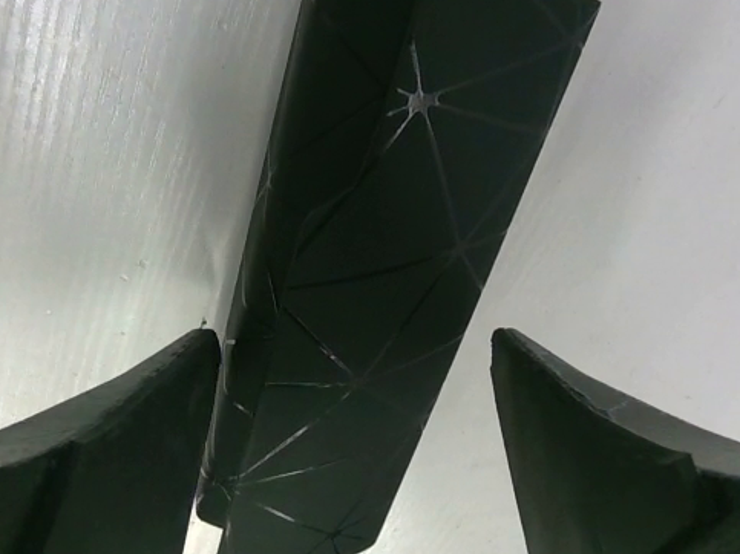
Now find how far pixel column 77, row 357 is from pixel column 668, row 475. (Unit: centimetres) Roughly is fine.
approx 15 centimetres
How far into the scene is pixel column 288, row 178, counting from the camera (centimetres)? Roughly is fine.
12 centimetres or so.
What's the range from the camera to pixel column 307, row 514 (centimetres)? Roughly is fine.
The camera is 16 centimetres from pixel column 307, row 514.
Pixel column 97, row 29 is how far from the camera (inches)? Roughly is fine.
The camera is 5 inches from pixel column 97, row 29.
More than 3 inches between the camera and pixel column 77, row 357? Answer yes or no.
yes
